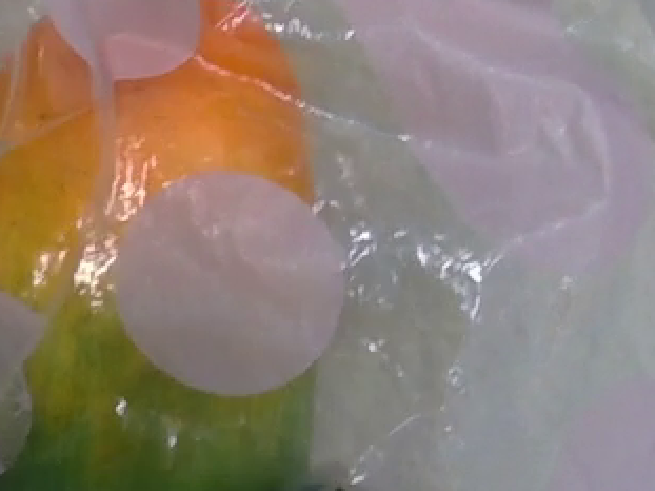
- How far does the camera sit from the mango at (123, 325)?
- 111 mm
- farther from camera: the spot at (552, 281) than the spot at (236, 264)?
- yes
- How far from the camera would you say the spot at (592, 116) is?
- 201 mm
